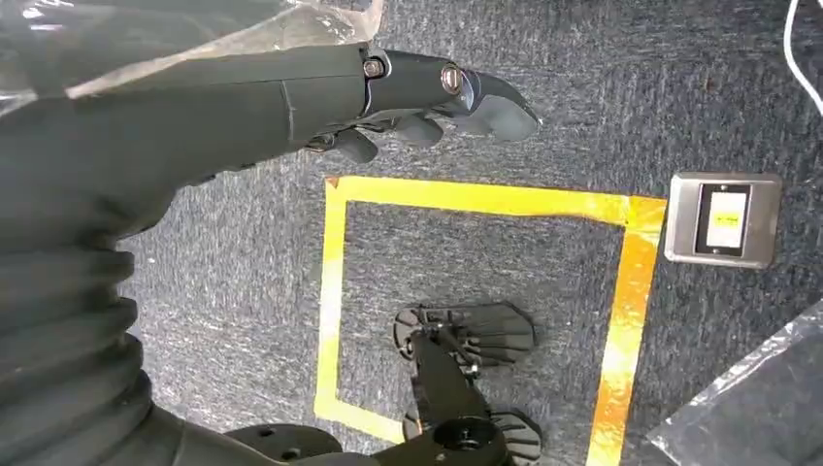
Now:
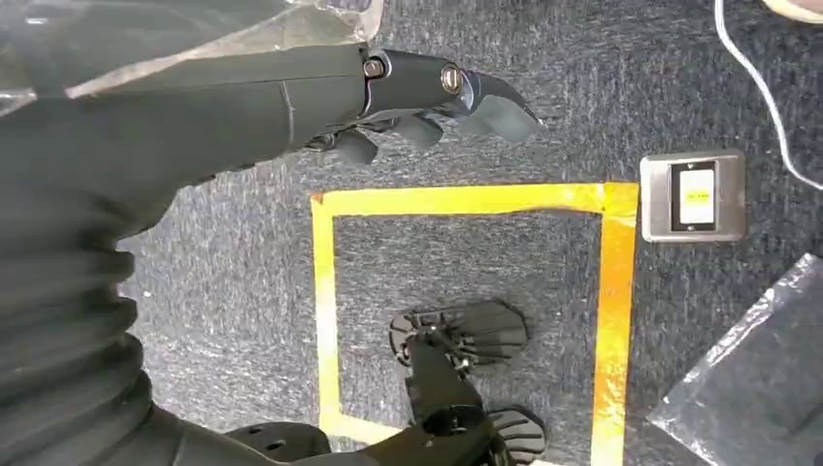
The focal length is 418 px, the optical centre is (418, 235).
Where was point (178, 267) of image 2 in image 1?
[184, 236]
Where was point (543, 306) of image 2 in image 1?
[554, 314]
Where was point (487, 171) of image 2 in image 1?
[510, 171]
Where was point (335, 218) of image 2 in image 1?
[349, 203]
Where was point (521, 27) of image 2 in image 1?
[562, 25]
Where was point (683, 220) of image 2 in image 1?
[709, 242]
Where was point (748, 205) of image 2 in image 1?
[779, 234]
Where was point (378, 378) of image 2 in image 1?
[377, 368]
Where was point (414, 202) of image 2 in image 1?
[432, 195]
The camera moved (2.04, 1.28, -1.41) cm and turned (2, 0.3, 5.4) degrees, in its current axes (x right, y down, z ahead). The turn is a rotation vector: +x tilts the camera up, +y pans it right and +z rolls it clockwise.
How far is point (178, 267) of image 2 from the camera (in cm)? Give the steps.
In image 1: (184, 236)
Lens distortion: small
Corrected for the turn = (184, 236) rotated by (-2, -0.3, -5.4) degrees = (183, 273)
Shift in y = 273 - 267 = 6 px, too small to triangulate
Depth ≈ 91.5 cm
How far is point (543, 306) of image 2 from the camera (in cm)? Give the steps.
In image 1: (554, 314)
Lens distortion: small
Corrected for the turn = (554, 314) rotated by (-2, -0.3, -5.4) degrees = (560, 316)
Shift in x = 560 - 543 = 17 px
Pixels from centre = 560 - 418 = 142 px
Depth = (focal length * move right - pixels from centre * move ahead) / shift = (418 * 2.04 - 142 * (-1.41)) / 17 = (852.72 - (-200.22)) / 17 = 1052.94 / 17 = 61.9 cm
